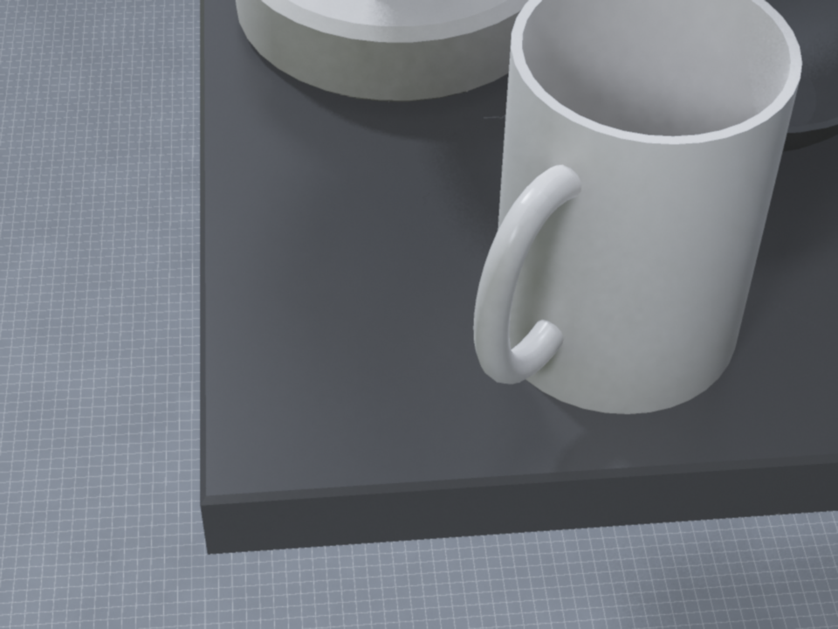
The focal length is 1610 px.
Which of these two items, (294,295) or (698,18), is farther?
(294,295)

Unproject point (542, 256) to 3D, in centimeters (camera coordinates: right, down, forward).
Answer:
(3.6, -1.7, 46.9)

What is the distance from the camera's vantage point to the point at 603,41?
0.491m

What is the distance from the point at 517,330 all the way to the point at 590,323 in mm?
33

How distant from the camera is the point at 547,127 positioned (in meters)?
0.435

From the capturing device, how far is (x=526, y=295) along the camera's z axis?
0.487 meters

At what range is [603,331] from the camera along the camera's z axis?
18.77 inches

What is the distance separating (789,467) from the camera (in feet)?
1.619

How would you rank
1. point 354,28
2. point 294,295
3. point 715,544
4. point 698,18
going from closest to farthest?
point 698,18, point 294,295, point 354,28, point 715,544

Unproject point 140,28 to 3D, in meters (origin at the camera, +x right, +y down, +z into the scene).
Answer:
(-0.306, -0.314, 1.767)

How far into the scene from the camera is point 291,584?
4.222ft

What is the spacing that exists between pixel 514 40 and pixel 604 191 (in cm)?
5.1

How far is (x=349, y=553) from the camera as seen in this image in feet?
4.289

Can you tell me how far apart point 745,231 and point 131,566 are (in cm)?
92.5

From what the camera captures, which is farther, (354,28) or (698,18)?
(354,28)

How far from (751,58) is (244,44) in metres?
0.227

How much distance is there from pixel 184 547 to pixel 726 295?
900 millimetres

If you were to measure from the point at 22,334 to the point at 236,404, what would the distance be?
39.61 inches

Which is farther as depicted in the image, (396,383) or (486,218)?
(486,218)

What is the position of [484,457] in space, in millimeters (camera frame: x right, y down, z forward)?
(20, 44, 491)

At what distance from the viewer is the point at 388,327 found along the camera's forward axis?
0.527 m

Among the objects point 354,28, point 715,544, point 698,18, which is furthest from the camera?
point 715,544

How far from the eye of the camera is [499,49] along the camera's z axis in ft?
1.957
